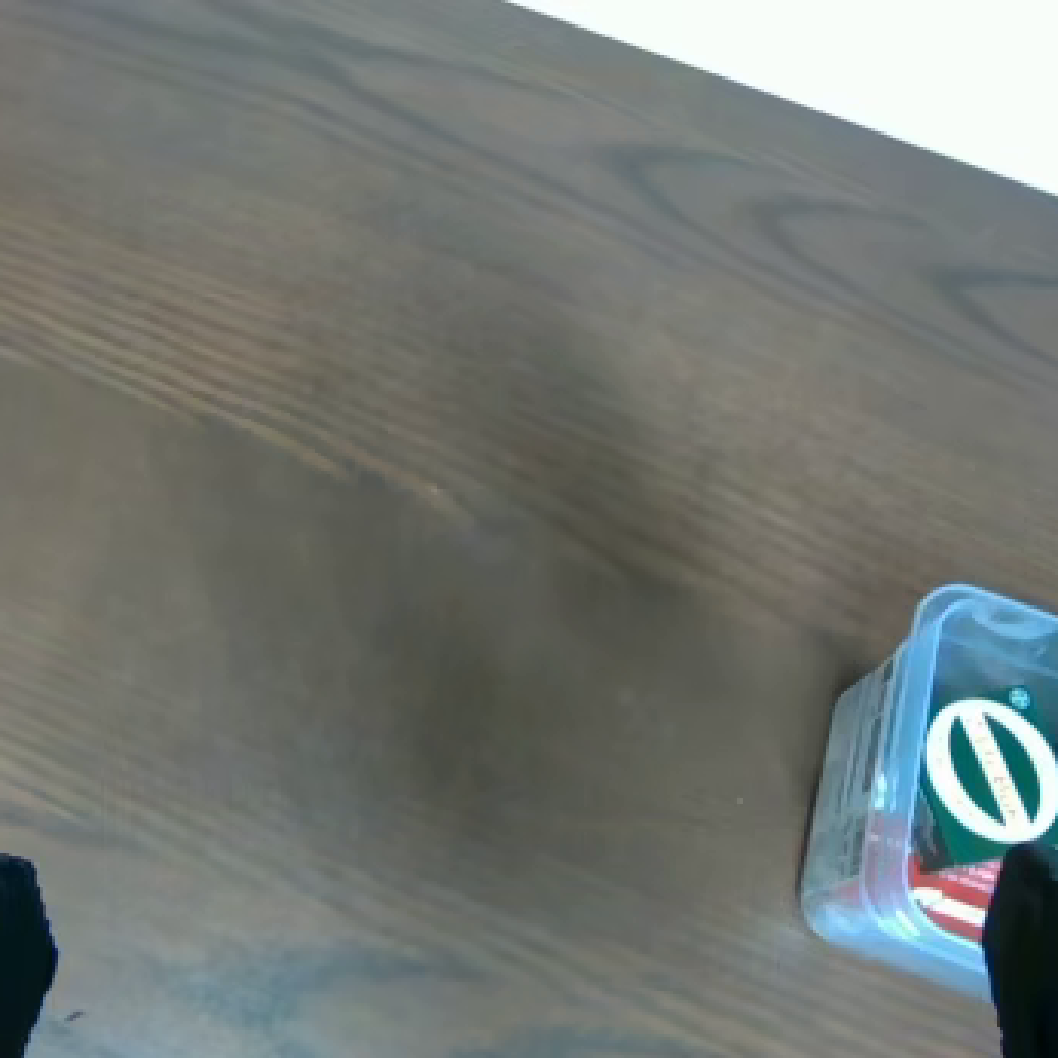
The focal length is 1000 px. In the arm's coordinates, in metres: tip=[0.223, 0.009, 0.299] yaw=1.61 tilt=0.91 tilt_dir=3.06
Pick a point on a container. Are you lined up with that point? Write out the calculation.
Container: at (854, 808)
Spot straight below the gripper: (358, 989)
Error right in the image ≈ 0.180 m
Error up in the image ≈ 0.063 m
Image right, in the arm's axes = (cos(yaw), sin(yaw)) = (cos(1.61), sin(1.61)) = (-0.039, 0.999)
Image up, in the arm's axes = (-sin(yaw), cos(yaw)) = (-0.999, -0.039)
Move = error right × image right + error up × image up = 0.180 × (-0.039, 0.999) + 0.063 × (-0.999, -0.039) = (-0.070, 0.177) m
New position = tip + move = (0.223, 0.009) + (-0.070, 0.177) = (0.153, 0.186) m
Length of the move = √((-0.070)² + 0.177²) = 0.190 m
Lined up (within 0.02 m)? 0.190 ≥ 0.02, so no
